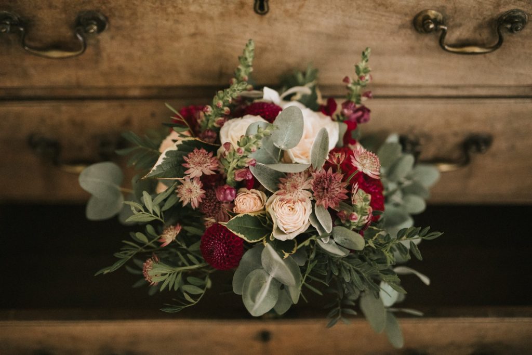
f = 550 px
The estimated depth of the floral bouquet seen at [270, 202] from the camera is 56 centimetres.
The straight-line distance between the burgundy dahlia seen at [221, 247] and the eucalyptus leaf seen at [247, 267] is 4 centimetres.
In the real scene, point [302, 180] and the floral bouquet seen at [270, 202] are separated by 4 centimetres, point to point.
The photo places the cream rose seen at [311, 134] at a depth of 59 centimetres.
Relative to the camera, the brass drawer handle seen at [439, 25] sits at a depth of 66 centimetres.
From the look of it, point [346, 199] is 57 centimetres from the camera.
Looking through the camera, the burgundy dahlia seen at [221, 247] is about 56 centimetres away.
